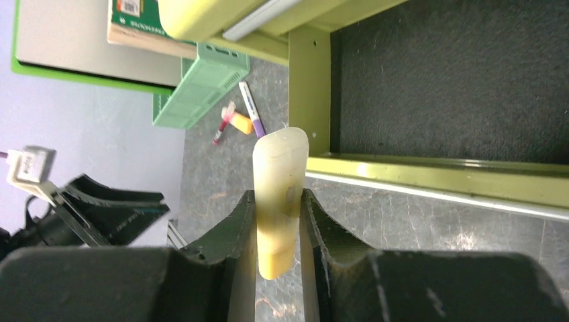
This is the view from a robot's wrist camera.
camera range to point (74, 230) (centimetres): 34
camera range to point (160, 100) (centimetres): 70
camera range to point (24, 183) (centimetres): 33
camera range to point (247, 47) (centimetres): 25
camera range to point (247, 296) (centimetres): 10
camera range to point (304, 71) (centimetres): 28
